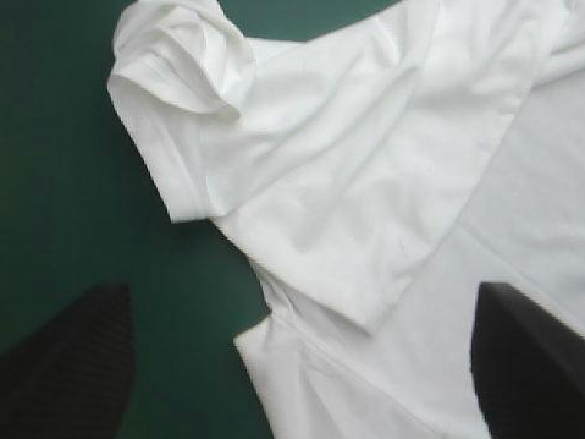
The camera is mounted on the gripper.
lens-to-surface at <231, 99> distance (millimeters) = 421
depth excess of the surface at <313, 159> over the surface at <515, 341> (millimeters) = 312
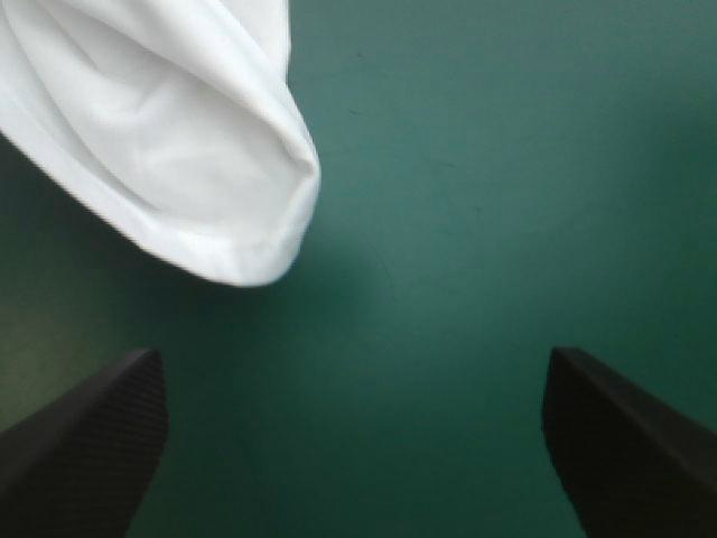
lens-to-surface at <308, 35> distance (millimeters) = 224
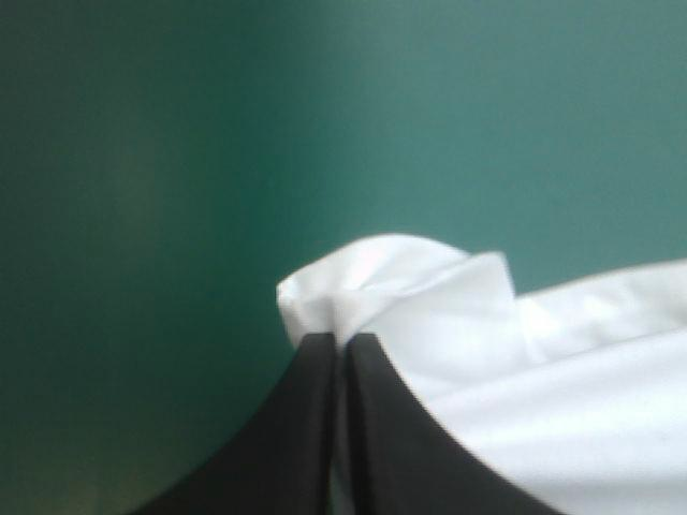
lens-to-surface at <195, 130> distance (millimeters) = 277
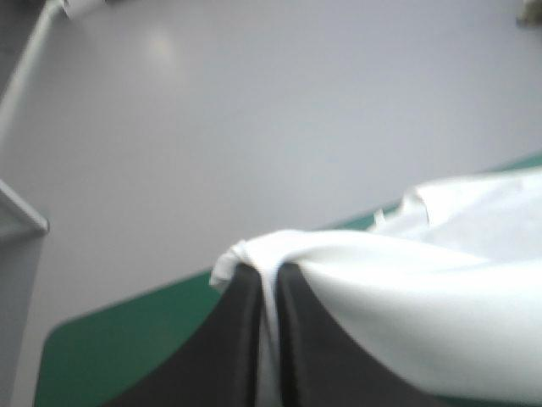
lens-to-surface at <209, 296> distance (millimeters) = 654
